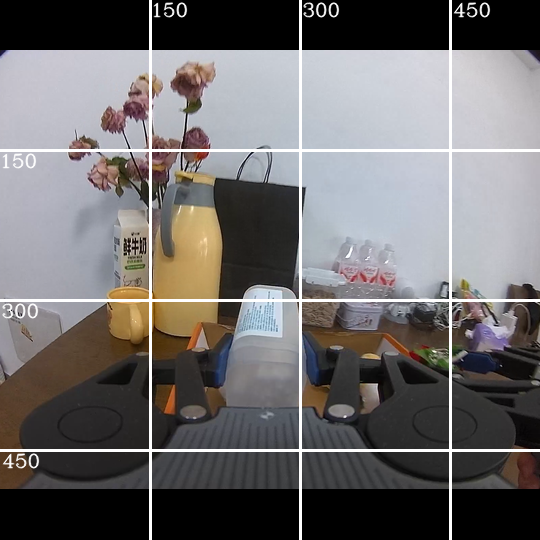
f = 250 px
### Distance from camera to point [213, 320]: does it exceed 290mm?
Yes.

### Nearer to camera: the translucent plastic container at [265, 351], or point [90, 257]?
The translucent plastic container at [265, 351].

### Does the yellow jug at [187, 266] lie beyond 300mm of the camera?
Yes.

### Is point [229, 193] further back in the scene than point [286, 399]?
Yes.

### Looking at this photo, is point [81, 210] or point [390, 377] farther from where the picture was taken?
Point [81, 210].

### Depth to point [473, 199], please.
About 700mm.

